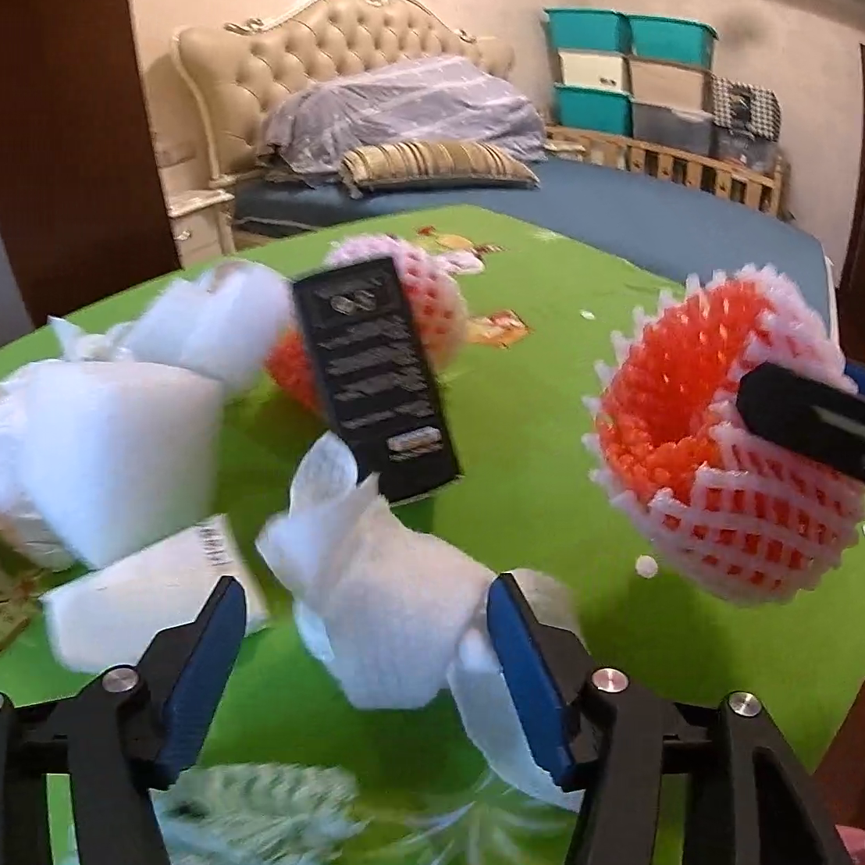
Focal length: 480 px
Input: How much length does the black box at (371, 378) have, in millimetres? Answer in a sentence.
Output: Physically, the black box at (371, 378) is about 79 mm in length.
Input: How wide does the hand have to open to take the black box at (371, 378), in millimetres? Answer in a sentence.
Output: From the image, the width of the black box at (371, 378) is estimated at 37 mm.
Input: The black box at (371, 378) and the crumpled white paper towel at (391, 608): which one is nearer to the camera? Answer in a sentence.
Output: Of the black box at (371, 378) and the crumpled white paper towel at (391, 608), the camera is closer to the crumpled white paper towel.
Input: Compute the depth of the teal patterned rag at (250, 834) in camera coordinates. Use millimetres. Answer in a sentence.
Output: The camera sees the teal patterned rag at (250, 834) at a depth of 94 mm.
